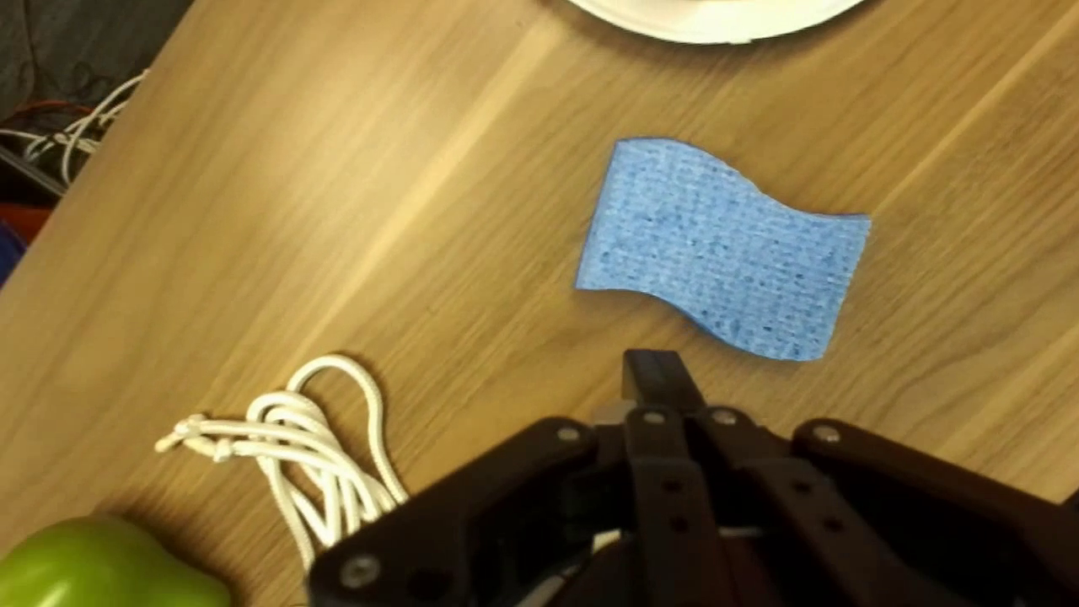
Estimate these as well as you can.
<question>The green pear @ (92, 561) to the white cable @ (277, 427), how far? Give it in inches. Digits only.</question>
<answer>4</answer>
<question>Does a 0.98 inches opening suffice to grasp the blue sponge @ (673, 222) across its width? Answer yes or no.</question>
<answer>No.</answer>
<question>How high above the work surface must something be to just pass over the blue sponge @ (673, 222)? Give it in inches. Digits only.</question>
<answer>1</answer>
